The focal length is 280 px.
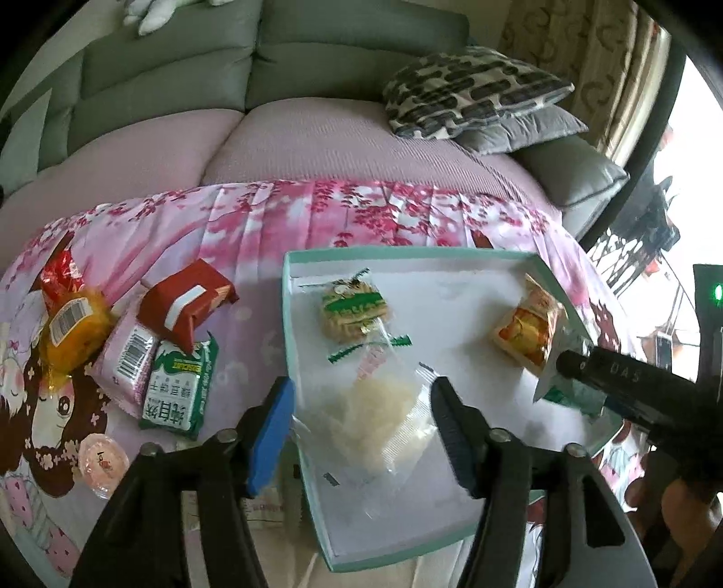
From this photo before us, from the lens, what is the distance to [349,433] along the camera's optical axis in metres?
0.135

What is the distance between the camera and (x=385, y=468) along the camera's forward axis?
135 millimetres

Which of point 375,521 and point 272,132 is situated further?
point 272,132

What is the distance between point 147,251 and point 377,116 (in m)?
0.538

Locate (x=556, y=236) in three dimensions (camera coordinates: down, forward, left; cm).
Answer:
(-12.8, 37.6, -33.6)

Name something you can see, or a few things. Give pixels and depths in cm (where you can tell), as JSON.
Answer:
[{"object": "orange pack", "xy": [74, 329]}, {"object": "pink pack", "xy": [126, 367], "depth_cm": 13.7}, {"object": "green biscuit pack", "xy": [180, 389], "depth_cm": 14.5}, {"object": "orange-yellow snack bag", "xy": [529, 328], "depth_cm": 20.5}, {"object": "green-labelled biscuit packet", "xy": [354, 310], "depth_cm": 20.0}, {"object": "red carton", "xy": [185, 302], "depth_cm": 16.0}]

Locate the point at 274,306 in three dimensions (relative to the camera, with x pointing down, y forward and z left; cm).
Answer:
(-0.4, 21.8, 7.0)

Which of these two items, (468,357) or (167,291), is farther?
(468,357)

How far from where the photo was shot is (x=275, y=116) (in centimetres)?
49.9

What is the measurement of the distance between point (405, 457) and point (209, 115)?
876mm

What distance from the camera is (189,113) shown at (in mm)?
537

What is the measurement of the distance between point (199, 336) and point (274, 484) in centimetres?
11.0

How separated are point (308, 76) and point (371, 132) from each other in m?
0.428

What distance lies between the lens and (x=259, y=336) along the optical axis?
0.200m

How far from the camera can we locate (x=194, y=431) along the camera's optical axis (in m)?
0.139

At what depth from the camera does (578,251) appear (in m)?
0.369

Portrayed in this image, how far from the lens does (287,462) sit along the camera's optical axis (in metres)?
0.148
